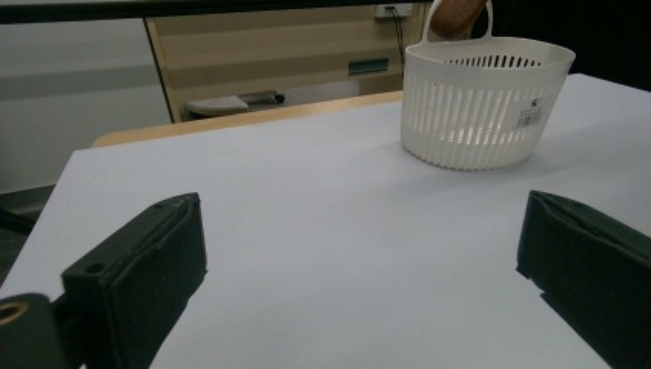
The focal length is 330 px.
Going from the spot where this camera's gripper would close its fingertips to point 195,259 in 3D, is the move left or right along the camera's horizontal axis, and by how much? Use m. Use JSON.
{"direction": "left", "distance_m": 0.042}

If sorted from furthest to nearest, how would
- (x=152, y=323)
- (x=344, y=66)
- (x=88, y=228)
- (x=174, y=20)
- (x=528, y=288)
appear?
(x=344, y=66), (x=174, y=20), (x=88, y=228), (x=528, y=288), (x=152, y=323)

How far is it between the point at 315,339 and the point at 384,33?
1.58 metres

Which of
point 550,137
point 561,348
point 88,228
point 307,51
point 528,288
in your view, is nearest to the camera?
point 561,348

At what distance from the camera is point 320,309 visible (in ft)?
0.65

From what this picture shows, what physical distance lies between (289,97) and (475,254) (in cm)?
203.4

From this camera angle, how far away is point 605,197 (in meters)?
0.29

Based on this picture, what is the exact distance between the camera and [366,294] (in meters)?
0.21

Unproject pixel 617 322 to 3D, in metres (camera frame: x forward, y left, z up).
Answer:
(0.065, -0.058, -0.027)

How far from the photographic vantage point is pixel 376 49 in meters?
1.56

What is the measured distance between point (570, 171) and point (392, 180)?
0.585 ft

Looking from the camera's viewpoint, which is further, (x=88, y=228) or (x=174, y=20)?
(x=174, y=20)

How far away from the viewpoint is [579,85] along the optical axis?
0.55m

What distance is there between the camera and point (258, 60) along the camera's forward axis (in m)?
1.39

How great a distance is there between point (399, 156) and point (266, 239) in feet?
0.58

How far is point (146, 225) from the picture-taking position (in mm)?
73

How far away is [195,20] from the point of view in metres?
1.22

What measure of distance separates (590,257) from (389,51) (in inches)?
65.65

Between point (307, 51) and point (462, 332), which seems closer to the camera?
point (462, 332)

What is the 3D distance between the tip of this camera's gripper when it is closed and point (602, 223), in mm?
66

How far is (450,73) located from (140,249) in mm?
278

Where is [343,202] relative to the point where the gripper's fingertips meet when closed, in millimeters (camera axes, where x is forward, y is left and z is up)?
(175, -5, -8)

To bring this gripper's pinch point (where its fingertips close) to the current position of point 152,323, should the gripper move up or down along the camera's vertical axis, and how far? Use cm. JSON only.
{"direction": "down", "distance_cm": 2.1}

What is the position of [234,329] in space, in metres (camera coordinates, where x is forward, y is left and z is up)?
(0.188, 0.052, -0.082)

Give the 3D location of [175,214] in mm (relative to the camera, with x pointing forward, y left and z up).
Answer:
(78, 35, -7)

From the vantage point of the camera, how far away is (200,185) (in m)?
0.31
